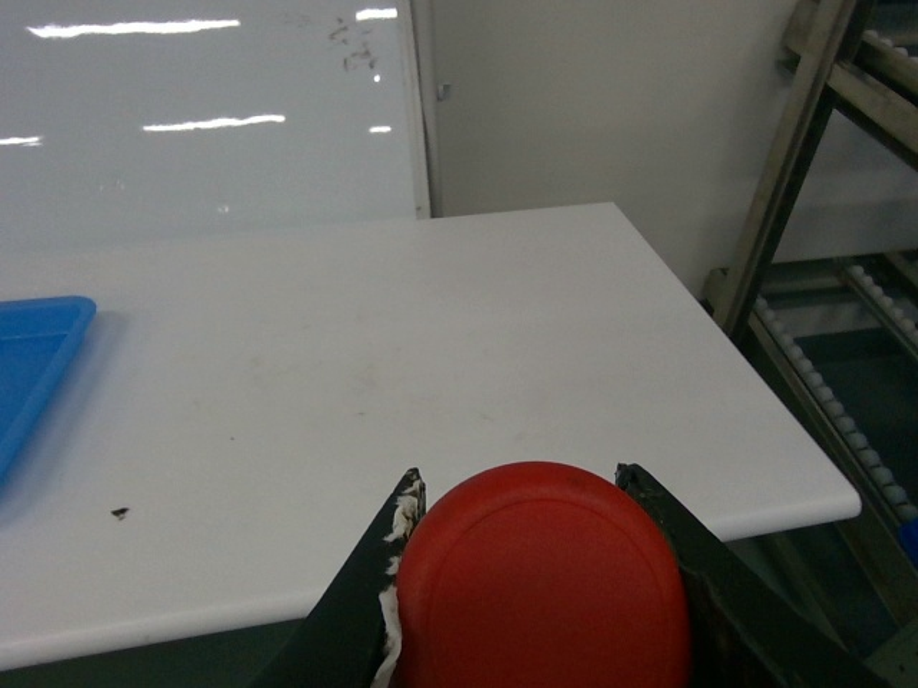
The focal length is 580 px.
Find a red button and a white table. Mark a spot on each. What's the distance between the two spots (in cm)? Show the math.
Red button: at (537, 579), depth ≈ 6.9 cm
White table: at (431, 331), depth ≈ 56.3 cm
Difference in the image plane ≈ 7.3 cm
Depth difference = 56.3 - 6.9 = 49.4 cm
Total distance = √(difference in the image plane² + depth difference²) = √(7.3² + 49.4²) = 49.9 cm
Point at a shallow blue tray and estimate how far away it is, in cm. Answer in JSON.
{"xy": [29, 359], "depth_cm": 53.0}
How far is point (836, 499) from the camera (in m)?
0.421
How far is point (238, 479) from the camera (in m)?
0.433
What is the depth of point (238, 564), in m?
0.381
